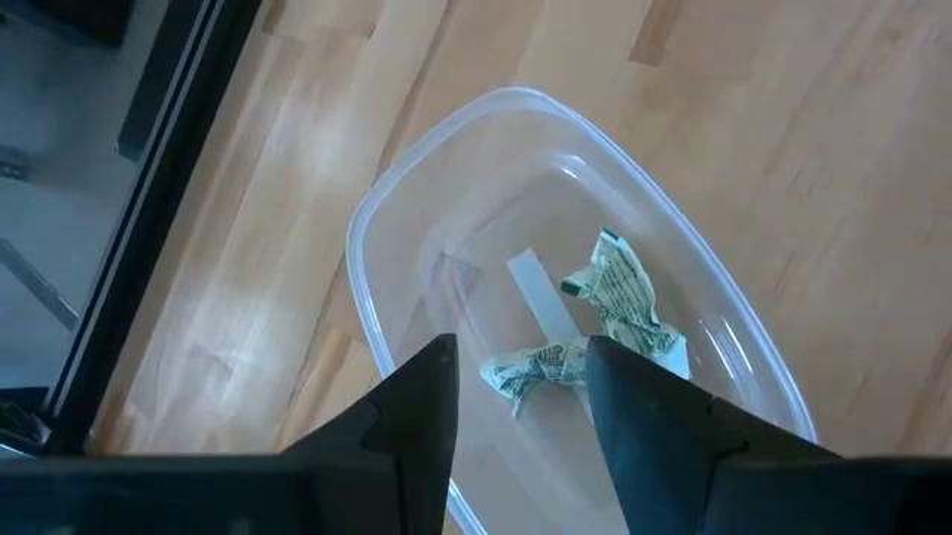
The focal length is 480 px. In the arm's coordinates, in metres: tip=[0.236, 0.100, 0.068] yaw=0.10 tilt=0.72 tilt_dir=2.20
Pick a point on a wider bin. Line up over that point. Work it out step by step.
Wider bin: at (494, 202)
Going straight down, the gripper lands at: (575, 368)
Offset right in the picture ≈ -0.032 m
Offset up in the picture ≈ 0.065 m
Picture right, in the arm's axes = (cos(yaw), sin(yaw)) = (cos(0.10), sin(0.10)) = (0.995, 0.100)
Picture up, in the arm's axes = (-sin(yaw), cos(yaw)) = (-0.100, 0.995)
Move = offset right * picture right + offset up * picture up = -0.032 * (0.995, 0.100) + 0.065 * (-0.100, 0.995) = (-0.038, 0.061) m
Target = tip + move = (0.236, 0.100) + (-0.038, 0.061) = (0.198, 0.161) m
Distance to move = sqrt((-0.038)^2 + 0.061^2) = 0.072 m
Lined up before the move (within 0.02 m)? 0.072 >= 0.02, so no
